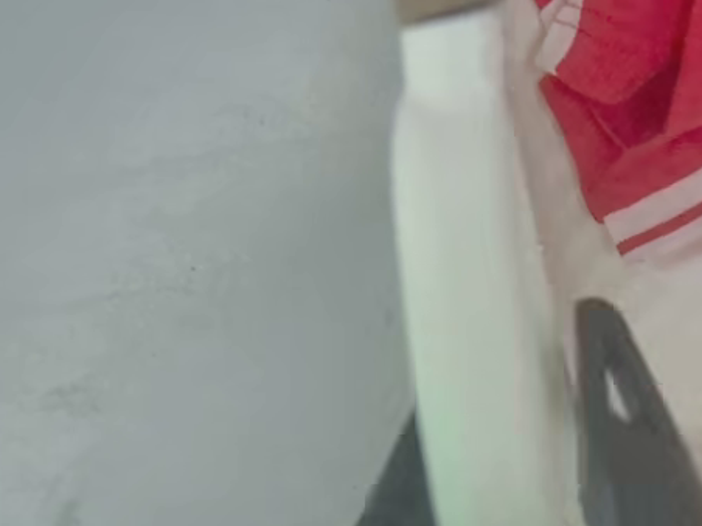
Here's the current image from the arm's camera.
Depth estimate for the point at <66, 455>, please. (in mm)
It's 260 mm away.
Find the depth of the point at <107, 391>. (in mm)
Its depth is about 255 mm.
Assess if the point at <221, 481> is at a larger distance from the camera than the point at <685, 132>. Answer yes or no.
Yes
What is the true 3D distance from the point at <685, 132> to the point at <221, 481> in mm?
~177 mm
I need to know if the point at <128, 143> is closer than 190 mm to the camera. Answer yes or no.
No
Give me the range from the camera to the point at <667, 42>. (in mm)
Looks like 179 mm.
